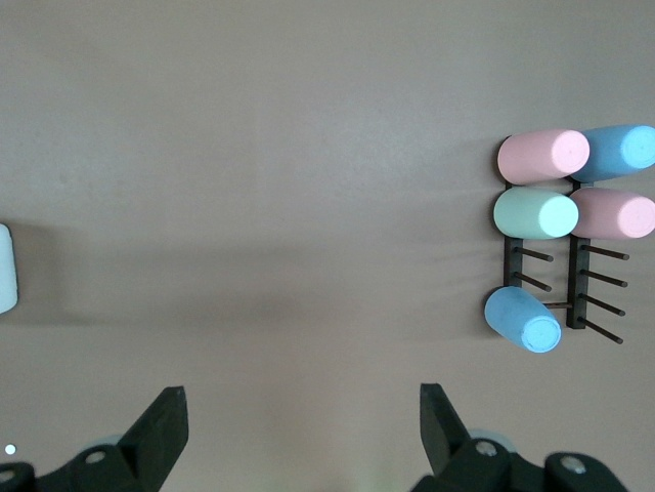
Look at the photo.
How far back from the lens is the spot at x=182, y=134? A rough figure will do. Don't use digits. Sixty centimetres.
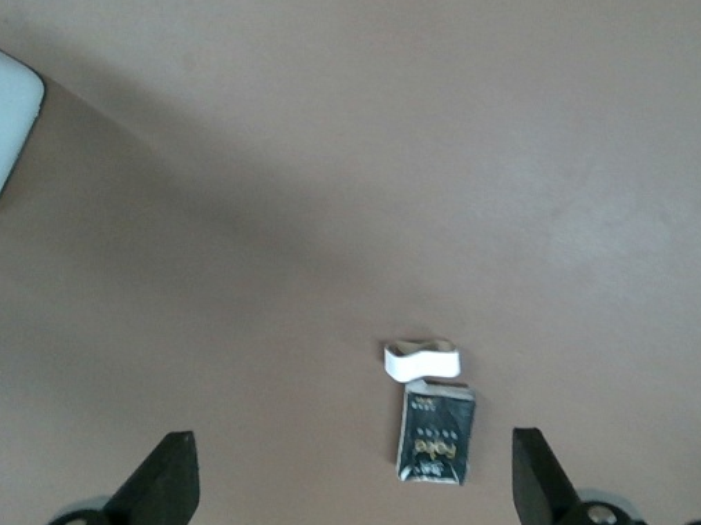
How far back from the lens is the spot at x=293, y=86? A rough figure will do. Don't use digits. Forty-one centimetres.
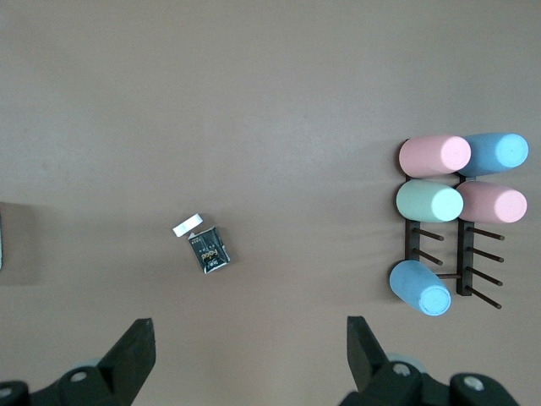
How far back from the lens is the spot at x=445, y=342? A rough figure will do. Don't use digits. Sixty-six centimetres.
